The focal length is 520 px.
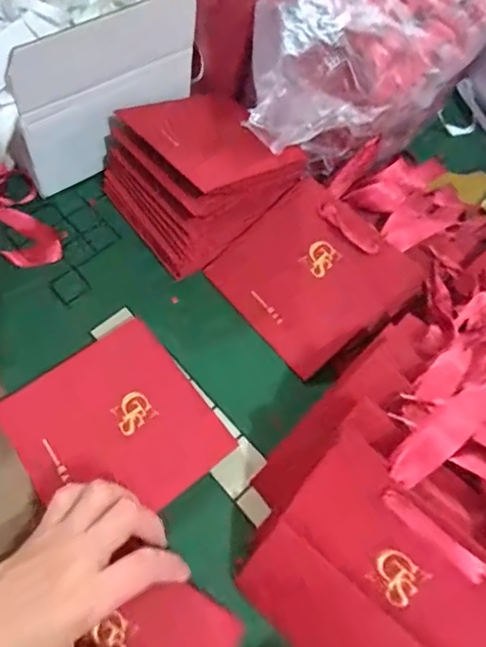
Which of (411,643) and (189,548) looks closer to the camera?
(411,643)

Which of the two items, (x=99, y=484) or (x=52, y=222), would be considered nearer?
(x=99, y=484)

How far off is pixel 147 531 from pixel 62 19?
42.3 centimetres

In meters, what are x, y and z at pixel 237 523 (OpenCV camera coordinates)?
(-0.008, 0.142, 0.414)

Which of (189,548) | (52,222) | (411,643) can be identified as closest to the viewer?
(411,643)

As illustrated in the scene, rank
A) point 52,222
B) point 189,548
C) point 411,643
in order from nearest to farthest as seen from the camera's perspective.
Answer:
point 411,643 → point 189,548 → point 52,222

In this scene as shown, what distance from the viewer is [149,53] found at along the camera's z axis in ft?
1.46

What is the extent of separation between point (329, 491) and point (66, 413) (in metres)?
0.21

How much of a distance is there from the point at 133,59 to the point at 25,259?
21.5 cm

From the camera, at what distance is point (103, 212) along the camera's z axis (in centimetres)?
51.8

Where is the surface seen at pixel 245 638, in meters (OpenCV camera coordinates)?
(-0.003, 0.197, 0.374)

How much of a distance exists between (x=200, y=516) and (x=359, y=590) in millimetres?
119

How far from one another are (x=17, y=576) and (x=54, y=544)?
0.03 metres

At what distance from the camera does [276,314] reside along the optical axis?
0.48 meters

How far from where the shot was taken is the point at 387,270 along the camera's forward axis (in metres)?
0.47

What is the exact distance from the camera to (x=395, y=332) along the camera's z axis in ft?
1.43

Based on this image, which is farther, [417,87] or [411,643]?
[417,87]

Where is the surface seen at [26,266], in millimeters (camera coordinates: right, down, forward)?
(-210, -59, 477)

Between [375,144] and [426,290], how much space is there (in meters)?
0.15

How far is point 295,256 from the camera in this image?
1.590 ft

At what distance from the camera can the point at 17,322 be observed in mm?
454

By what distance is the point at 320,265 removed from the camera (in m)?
0.48

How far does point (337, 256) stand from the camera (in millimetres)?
478
